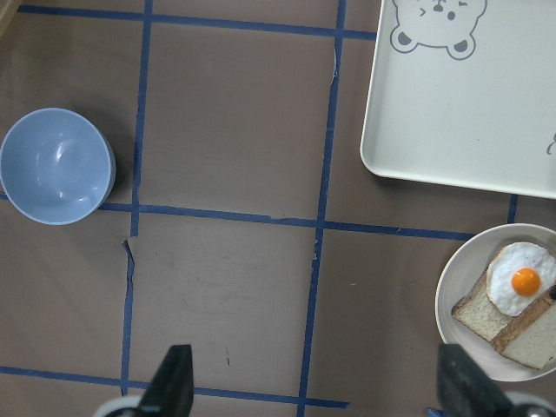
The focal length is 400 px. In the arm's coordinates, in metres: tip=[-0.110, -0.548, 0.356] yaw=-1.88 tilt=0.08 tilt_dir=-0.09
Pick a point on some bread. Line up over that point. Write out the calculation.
Bread: pixel (473, 310)
Going straight down, the gripper lands at: (297, 244)
Offset right in the image ≈ 0.217 m
Offset up in the image ≈ -0.084 m
Image right, in the arm's axes = (cos(yaw), sin(yaw)) = (cos(-1.88), sin(-1.88)) = (-0.304, -0.953)
Image up, in the arm's axes = (-sin(yaw), cos(yaw)) = (0.953, -0.304)
Move = offset right × image right + offset up × image up = 0.217 × (-0.304, -0.953) + (-0.084) × (0.953, -0.304) = (-0.146, -0.181) m
Goal = tip + move = (-0.110, -0.548) + (-0.146, -0.181) = (-0.256, -0.729) m
Length of the move = √((-0.146)² + (-0.181)²) = 0.233 m
Lined up before the move (within 0.02 m)? 0.233 ≥ 0.02, so no
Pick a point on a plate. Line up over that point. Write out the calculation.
Plate: pixel (472, 258)
Going straight down, the gripper lands at: (297, 244)
Offset right in the image ≈ 0.221 m
Offset up in the image ≈ -0.021 m
Image right, in the arm's axes = (cos(yaw), sin(yaw)) = (cos(-1.88), sin(-1.88)) = (-0.304, -0.953)
Image up, in the arm's axes = (-sin(yaw), cos(yaw)) = (0.953, -0.304)
Move = offset right × image right + offset up × image up = 0.221 × (-0.304, -0.953) + (-0.021) × (0.953, -0.304) = (-0.087, -0.204) m
Goal = tip + move = (-0.110, -0.548) + (-0.087, -0.204) = (-0.197, -0.752) m
Length of the move = √((-0.087)² + (-0.204)²) = 0.222 m
Lined up before the move (within 0.02 m)? 0.222 ≥ 0.02, so no
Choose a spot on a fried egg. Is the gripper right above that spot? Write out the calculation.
Fried egg: pixel (522, 273)
Going straight down, the gripper lands at: (297, 244)
Offset right in the image ≈ 0.270 m
Offset up in the image ≈ -0.036 m
Image right, in the arm's axes = (cos(yaw), sin(yaw)) = (cos(-1.88), sin(-1.88)) = (-0.304, -0.953)
Image up, in the arm's axes = (-sin(yaw), cos(yaw)) = (0.953, -0.304)
Move = offset right × image right + offset up × image up = 0.270 × (-0.304, -0.953) + (-0.036) × (0.953, -0.304) = (-0.116, -0.246) m
Goal = tip + move = (-0.110, -0.548) + (-0.116, -0.246) = (-0.226, -0.794) m
Length of the move = √((-0.116)² + (-0.246)²) = 0.272 m
Lined up (within 0.02 m)? 0.272 ≥ 0.02, so no
